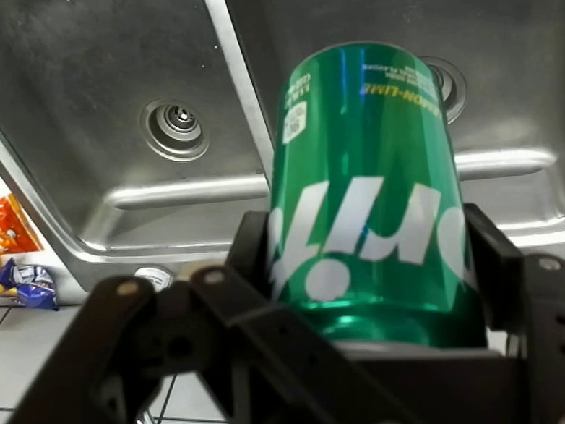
If the picture were flipped upside down, would the drain at column 453, row 92 be below the green can at column 369, row 249? yes
To shove the green can at column 369, row 249 toward the middle of the image, which side of it do you press on, left or right? right
Suppose you list the objects from nearest to farthest relative to the camera. Is the drain at column 453, row 92 listed later than the green can at column 369, row 249? yes
